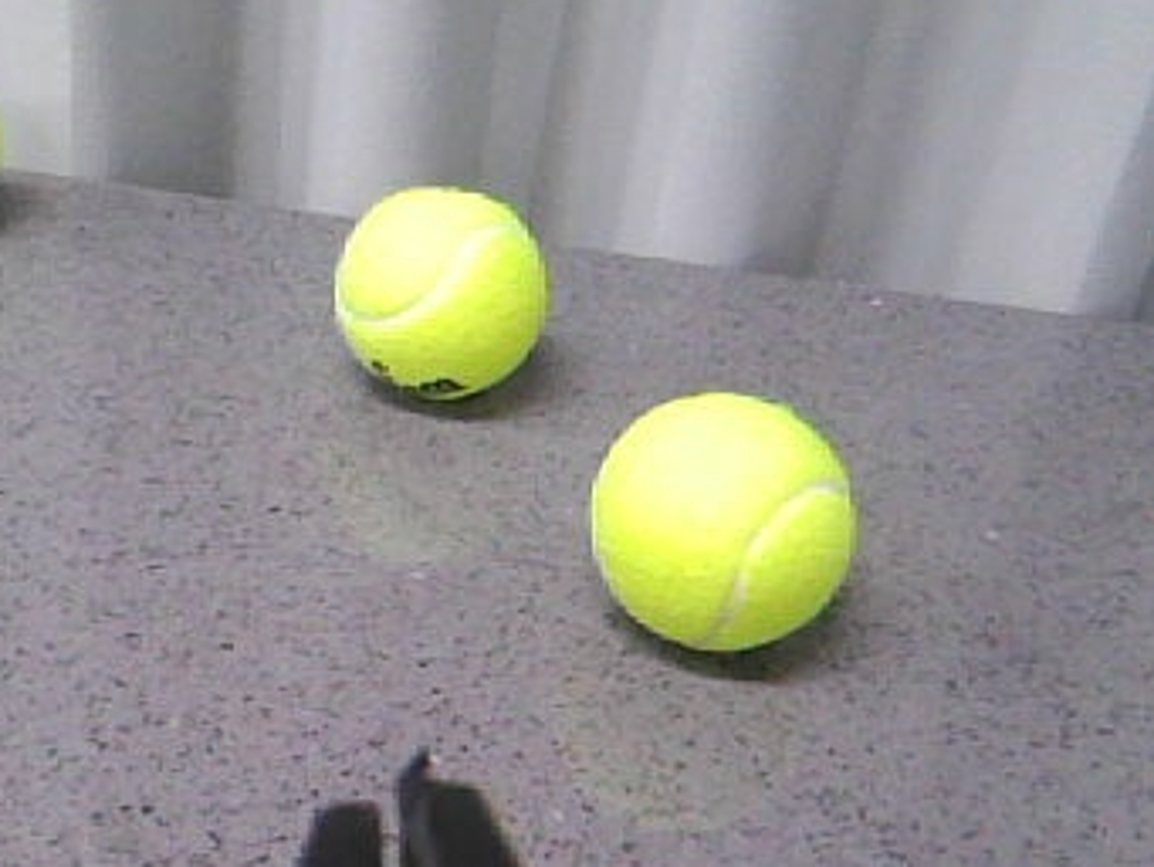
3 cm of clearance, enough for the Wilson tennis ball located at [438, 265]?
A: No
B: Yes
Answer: A
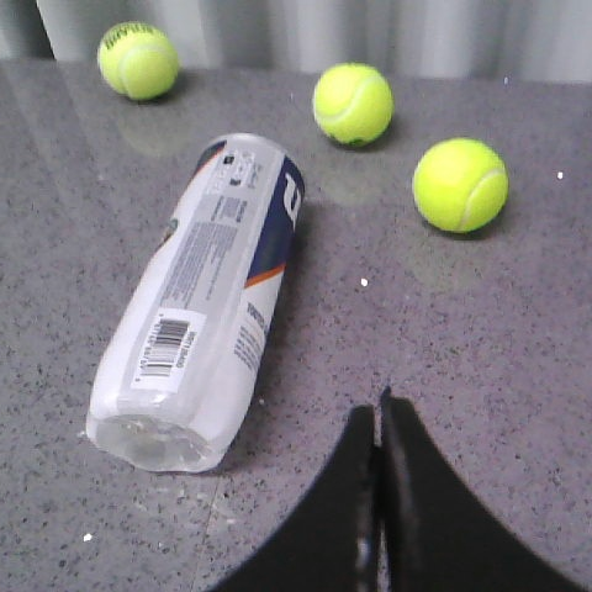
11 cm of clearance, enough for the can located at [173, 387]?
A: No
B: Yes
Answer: B
